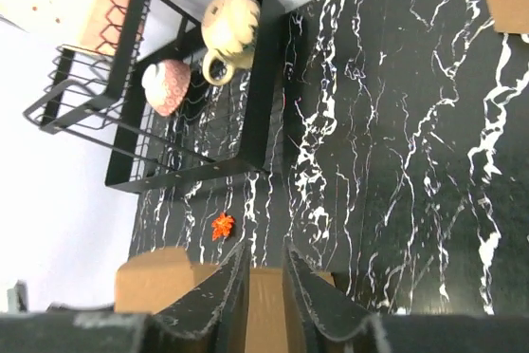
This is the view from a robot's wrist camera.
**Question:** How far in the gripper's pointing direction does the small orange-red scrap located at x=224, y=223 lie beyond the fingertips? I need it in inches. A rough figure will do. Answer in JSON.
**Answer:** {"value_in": 11}

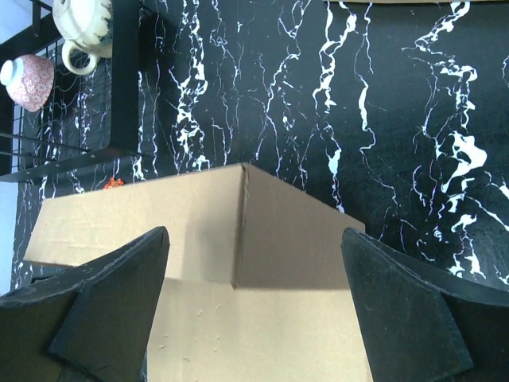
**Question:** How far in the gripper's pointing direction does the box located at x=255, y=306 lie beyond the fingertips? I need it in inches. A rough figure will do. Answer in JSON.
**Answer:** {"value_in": 2}

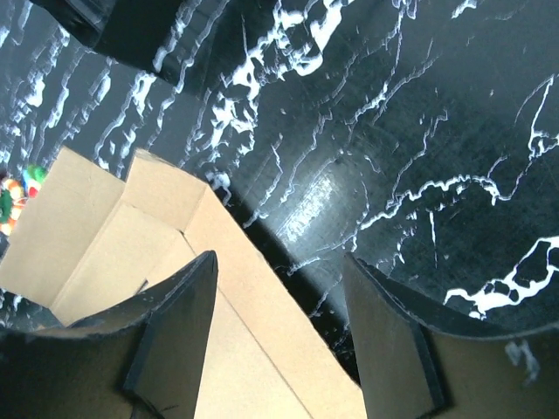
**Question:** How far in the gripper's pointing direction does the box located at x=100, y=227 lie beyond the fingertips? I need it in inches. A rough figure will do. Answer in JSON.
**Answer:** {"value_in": 4}

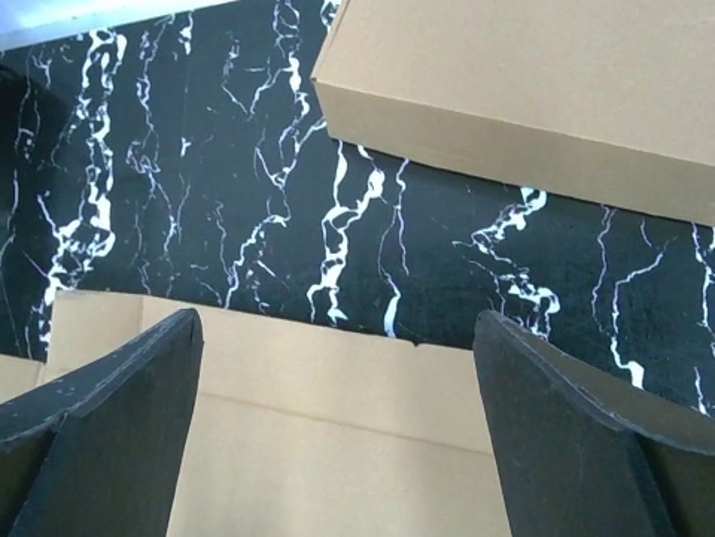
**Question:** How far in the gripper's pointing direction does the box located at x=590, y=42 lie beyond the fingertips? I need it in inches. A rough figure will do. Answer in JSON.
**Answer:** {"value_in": 9}

